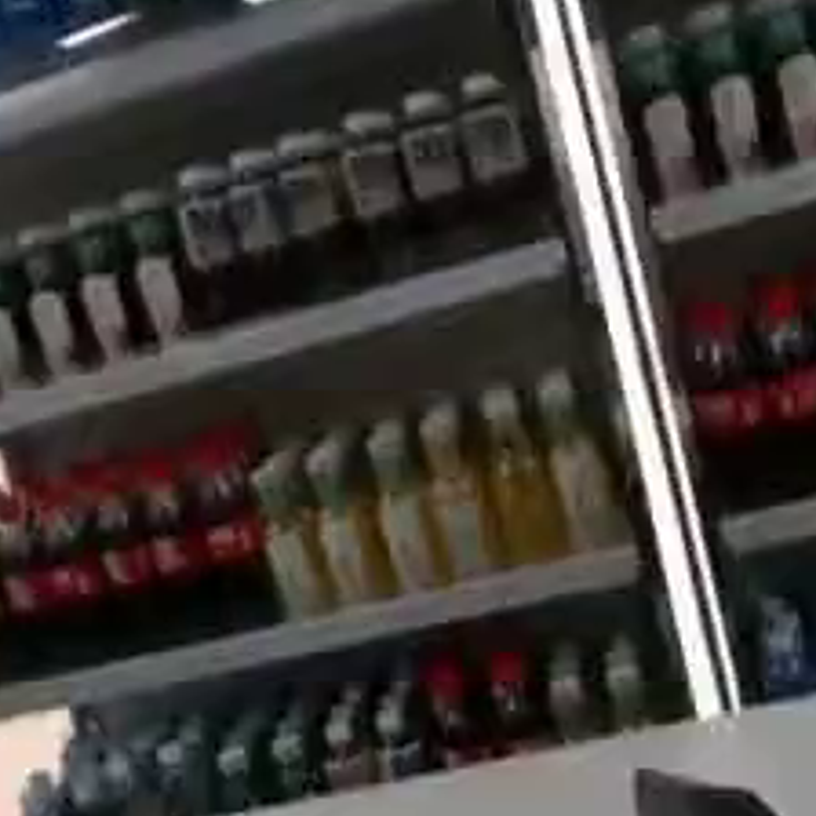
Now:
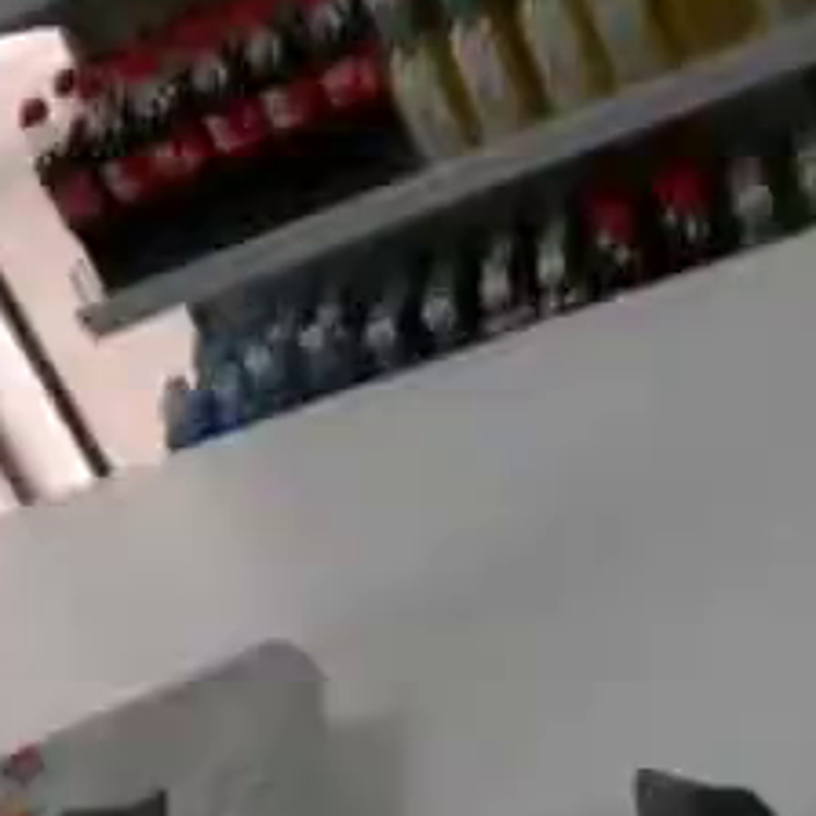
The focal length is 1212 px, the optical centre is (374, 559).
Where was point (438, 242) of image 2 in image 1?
[301, 680]
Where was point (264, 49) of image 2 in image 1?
[163, 503]
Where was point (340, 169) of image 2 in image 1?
[215, 612]
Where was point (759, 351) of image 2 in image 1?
out of view
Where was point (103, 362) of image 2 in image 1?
out of view
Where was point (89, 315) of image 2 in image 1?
out of view
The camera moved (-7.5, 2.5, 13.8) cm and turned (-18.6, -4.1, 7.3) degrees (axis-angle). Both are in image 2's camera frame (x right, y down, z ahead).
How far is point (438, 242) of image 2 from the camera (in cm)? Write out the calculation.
Same point in image 1: (301, 680)
Lens distortion: small
With the camera's turn undone = (301, 680) rotated by (18.6, 4.1, -7.3) degrees = (378, 285)
Disparity in x = 378 - 438 = -60 px
Pixels from centre = 378 - 374 = 4 px
Depth = (focal length · move right - pixels from centre · move ahead) / disparity = (1212 · (-7.5) - 4 · 13.8) / (-60) = (-9090 - 55.2) / (-60) = -9145.2 / (-60) = 152.4 cm
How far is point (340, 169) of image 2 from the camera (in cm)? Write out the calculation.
Same point in image 1: (215, 612)
Lens distortion: small
With the camera's turn undone = (215, 612) rotated by (18.6, 4.1, -7.3) degrees = (281, 226)
Disparity in x = 281 - 340 = -59 px
Pixels from centre = 281 - 374 = -93 px
Depth = (focal length · move right - pixels from centre · move ahead) / disparity = (1212 · (-7.5) - (-93) · 13.8) / (-59) = (-9090 - (-1283.4)) / (-59) = -7806.6 / (-59) = 132.3 cm
